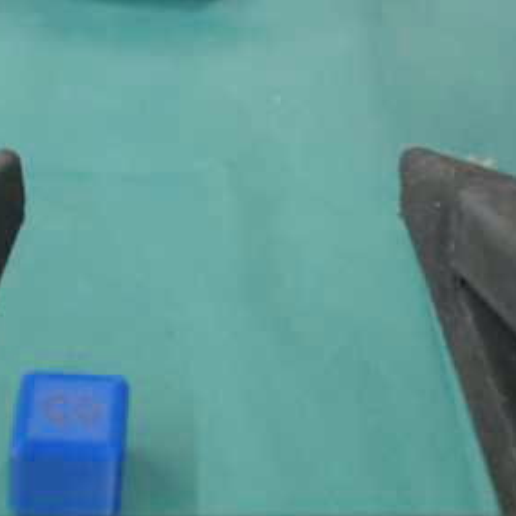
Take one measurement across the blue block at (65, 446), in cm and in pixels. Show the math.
True size ≈ 3.8 cm
Endpoints: (12, 445), (124, 449)
Size in the image = sqrt((124 - 12)^2 + (449 - 445)^2) = 112 px
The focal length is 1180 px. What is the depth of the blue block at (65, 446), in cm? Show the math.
Depth = focal length * true size / size in the image = 1180 * 3.8 / 112 = 40.0 cm
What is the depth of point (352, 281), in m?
0.541
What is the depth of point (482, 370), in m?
0.129
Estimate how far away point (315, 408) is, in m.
0.480
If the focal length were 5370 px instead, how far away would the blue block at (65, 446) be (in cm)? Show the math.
Depth = focal length * true size / size in the image = 5370 * 3.8 / 112 = 182.2 cm
